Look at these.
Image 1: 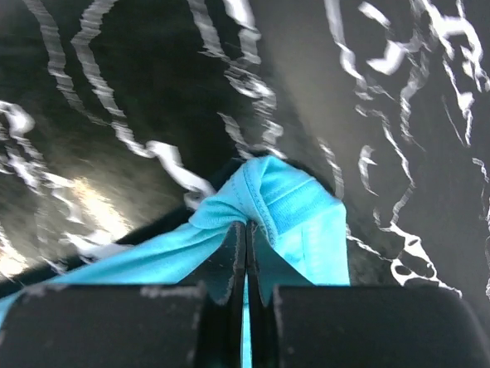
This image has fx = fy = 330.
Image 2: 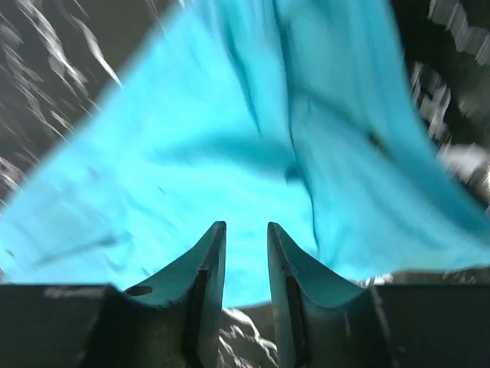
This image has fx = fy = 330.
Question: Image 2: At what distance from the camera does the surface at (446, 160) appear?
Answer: 16.5 centimeters

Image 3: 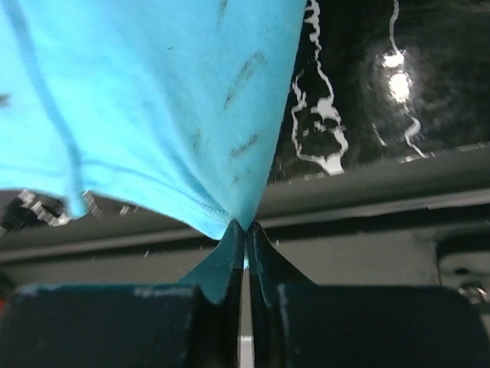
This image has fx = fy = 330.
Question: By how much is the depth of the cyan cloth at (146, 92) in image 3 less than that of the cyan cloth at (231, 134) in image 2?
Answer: 5.5 centimeters

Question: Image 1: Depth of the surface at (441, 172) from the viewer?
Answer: 17.4 centimeters

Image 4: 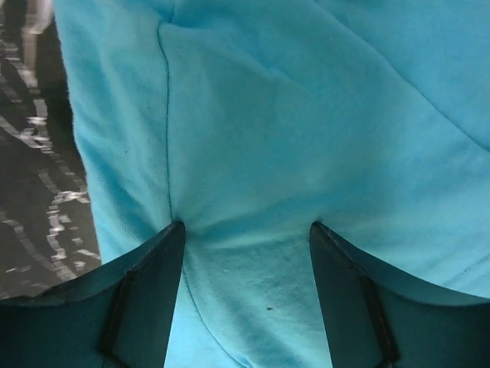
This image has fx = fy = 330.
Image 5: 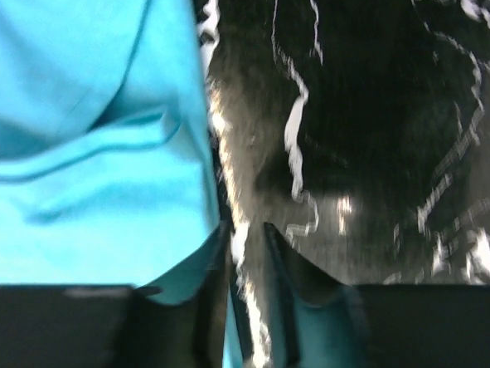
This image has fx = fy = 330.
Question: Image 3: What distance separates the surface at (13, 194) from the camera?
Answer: 24.3 centimeters

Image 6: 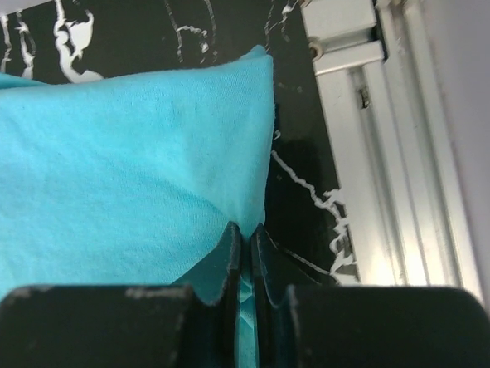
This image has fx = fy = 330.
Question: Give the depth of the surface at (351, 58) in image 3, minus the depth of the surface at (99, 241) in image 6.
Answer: -4.1 centimeters

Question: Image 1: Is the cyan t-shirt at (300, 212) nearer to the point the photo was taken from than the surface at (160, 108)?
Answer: no

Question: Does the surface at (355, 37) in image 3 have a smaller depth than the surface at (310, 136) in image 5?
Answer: yes

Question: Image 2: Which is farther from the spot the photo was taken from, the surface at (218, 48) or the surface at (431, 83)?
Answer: the surface at (218, 48)

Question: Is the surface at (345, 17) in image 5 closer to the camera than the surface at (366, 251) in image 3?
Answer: yes

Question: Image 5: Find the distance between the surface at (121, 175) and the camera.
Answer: 15.5 centimeters

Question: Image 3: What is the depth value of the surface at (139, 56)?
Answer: 13.6 centimeters

